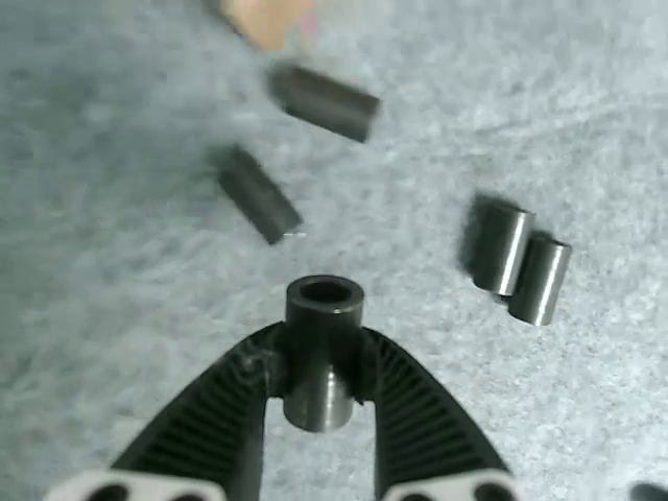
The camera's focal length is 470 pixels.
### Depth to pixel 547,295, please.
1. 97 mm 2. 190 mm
2.

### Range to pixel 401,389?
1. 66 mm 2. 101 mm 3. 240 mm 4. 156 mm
2.

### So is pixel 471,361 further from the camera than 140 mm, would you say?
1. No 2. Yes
2.

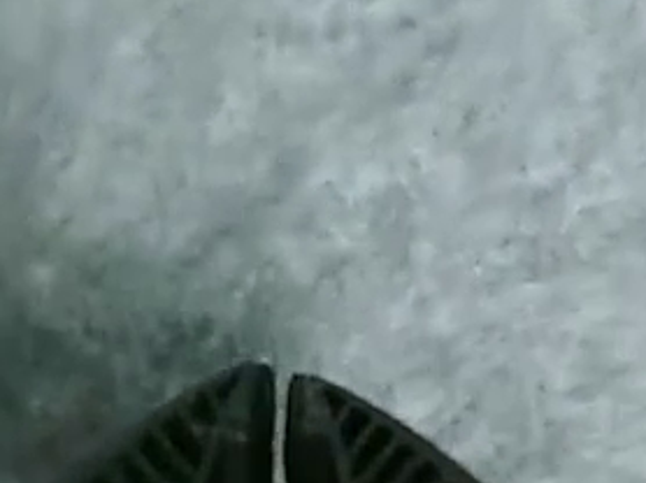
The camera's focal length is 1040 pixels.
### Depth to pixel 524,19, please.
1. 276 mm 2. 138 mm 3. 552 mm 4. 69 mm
2.

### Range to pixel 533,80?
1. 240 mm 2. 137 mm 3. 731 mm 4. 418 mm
2.

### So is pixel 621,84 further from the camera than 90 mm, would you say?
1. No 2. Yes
2.

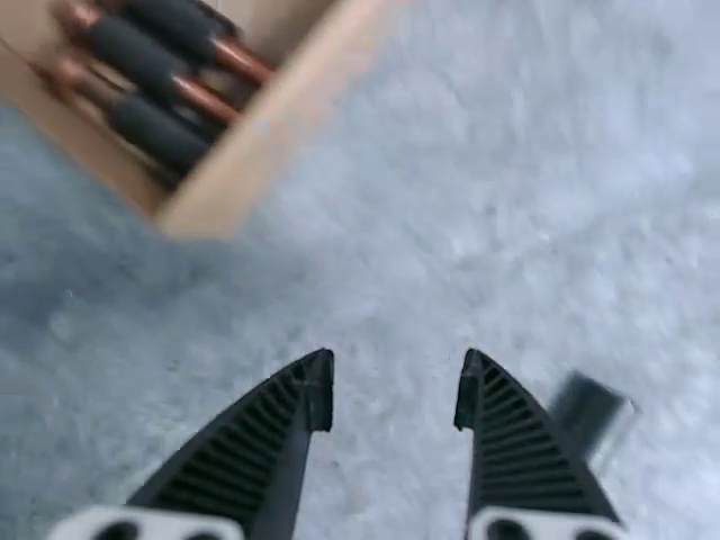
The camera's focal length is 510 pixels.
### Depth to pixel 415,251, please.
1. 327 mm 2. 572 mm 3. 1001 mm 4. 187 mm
4.

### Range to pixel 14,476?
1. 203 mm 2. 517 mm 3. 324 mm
1.

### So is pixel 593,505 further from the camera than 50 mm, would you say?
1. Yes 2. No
1.

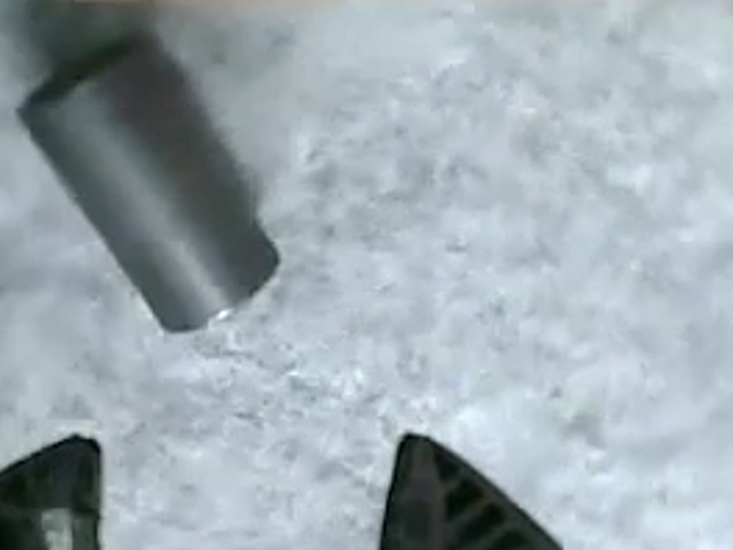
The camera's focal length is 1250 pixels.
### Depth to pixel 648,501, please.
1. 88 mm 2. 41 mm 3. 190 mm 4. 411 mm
3.

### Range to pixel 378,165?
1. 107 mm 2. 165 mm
2.

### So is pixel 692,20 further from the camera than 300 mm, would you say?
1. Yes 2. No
2.

